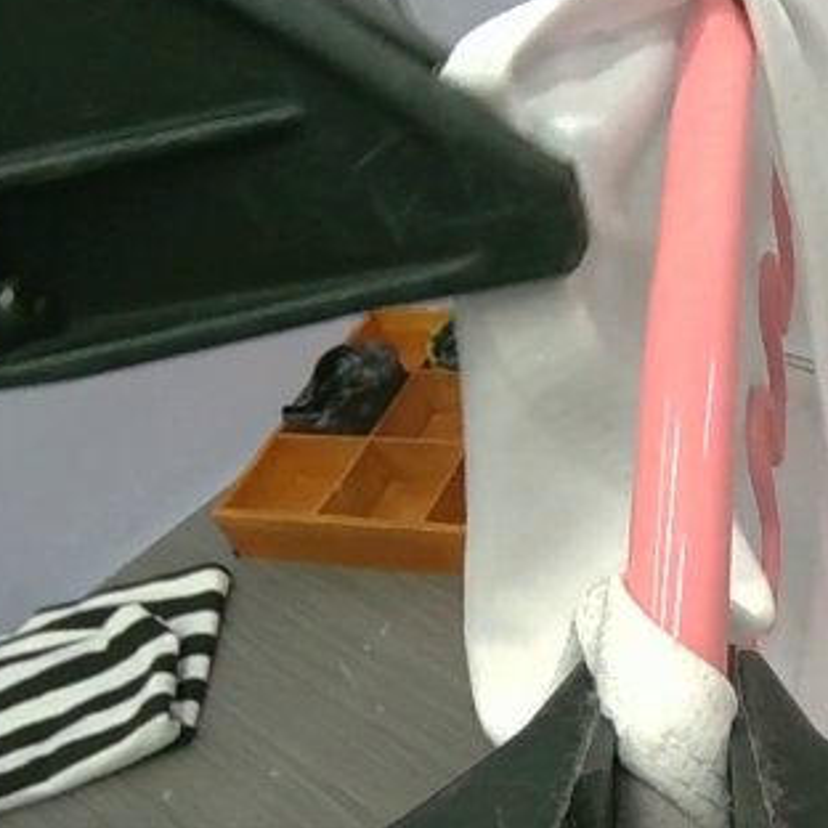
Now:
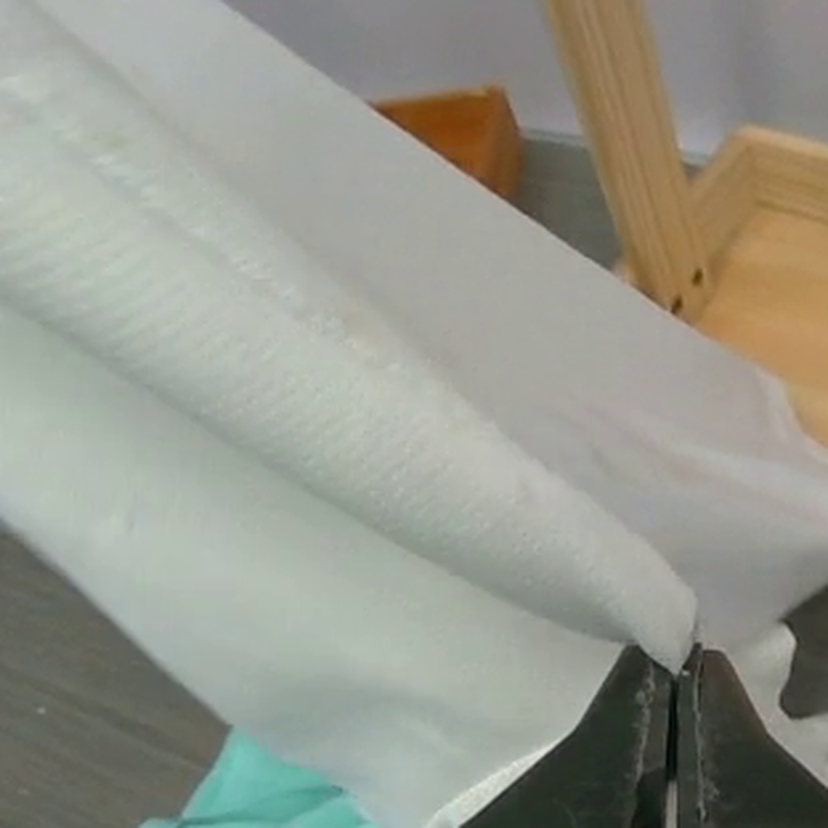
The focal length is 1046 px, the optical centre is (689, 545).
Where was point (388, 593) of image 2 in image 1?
hidden
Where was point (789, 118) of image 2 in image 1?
out of view
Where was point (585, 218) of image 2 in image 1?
hidden
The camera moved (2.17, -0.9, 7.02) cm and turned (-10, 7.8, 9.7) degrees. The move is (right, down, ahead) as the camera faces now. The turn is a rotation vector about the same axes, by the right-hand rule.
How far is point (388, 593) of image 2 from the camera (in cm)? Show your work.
In image 1: hidden, so can't triangulate
Depth by eye ≈ 17.9 cm
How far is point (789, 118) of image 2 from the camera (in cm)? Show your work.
In image 1: out of view, so can't triangulate
Depth by eye ≈ 67.4 cm
